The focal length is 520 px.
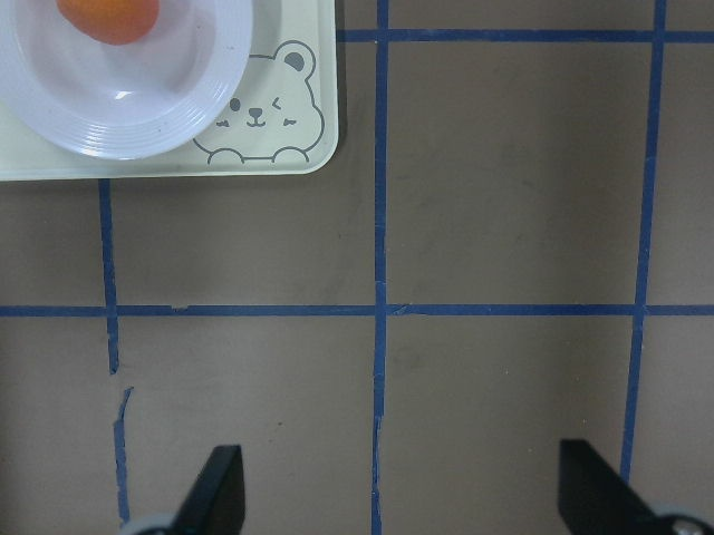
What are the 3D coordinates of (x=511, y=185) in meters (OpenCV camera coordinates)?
(0.134, -0.072, 0.458)

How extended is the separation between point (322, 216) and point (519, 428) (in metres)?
0.271

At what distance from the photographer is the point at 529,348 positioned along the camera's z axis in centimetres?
47.9

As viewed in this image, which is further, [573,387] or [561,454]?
[573,387]

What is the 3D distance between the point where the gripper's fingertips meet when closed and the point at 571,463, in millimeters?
51

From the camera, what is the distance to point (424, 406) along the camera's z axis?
486 mm

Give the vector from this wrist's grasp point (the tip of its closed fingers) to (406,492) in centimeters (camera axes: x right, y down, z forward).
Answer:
(3.4, 15.8, 33.8)

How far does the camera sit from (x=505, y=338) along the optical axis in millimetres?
477

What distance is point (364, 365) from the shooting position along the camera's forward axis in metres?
0.479

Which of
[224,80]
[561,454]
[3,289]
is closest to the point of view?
[561,454]

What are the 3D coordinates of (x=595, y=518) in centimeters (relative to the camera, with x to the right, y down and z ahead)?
(5.6, 6.0, 12.3)

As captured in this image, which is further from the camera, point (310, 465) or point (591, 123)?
point (310, 465)

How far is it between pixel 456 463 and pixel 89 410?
346 mm

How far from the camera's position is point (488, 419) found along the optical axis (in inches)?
19.23

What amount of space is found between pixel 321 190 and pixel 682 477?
44.0cm

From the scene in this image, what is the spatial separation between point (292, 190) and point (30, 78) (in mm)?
241

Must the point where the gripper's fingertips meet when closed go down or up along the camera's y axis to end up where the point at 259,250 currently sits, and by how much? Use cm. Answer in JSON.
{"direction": "up", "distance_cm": 7.3}

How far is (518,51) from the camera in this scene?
1.447 feet

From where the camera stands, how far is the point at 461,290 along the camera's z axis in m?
0.471

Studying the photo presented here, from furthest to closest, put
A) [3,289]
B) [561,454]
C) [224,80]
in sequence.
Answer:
[3,289], [224,80], [561,454]

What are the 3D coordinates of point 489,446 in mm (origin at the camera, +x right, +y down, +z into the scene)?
(123, 170, 492)

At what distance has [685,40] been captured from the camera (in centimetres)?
44.0

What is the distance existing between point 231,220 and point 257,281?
59 mm

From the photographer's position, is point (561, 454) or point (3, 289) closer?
point (561, 454)

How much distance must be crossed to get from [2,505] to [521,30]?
2.124 feet

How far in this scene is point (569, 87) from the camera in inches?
17.53

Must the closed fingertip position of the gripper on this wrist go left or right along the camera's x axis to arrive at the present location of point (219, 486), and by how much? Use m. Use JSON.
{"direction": "left", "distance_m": 0.045}
